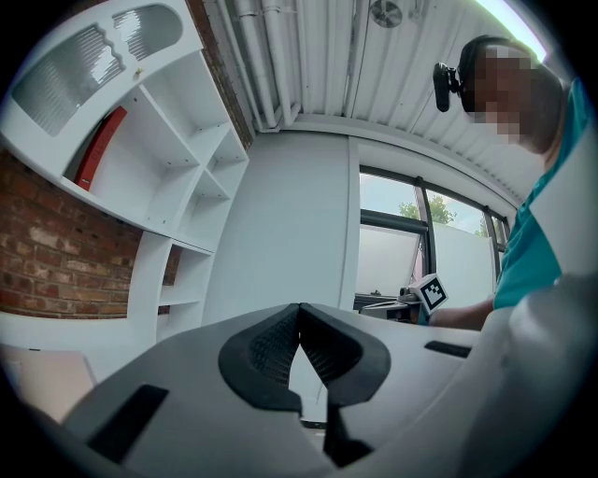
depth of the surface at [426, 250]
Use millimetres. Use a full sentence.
Measured from the camera, the surface at [426, 250] is 1200 millimetres away.
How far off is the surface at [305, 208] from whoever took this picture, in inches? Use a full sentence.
From the lens, the surface at [305, 208] is about 43.0 inches away.
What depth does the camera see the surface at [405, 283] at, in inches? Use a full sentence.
The surface at [405, 283] lies at roughly 50.2 inches from the camera.
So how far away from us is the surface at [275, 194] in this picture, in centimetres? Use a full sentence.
The surface at [275, 194] appears at a camera distance of 114.7 centimetres.
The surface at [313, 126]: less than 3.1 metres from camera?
yes
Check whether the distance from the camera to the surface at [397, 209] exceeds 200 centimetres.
no
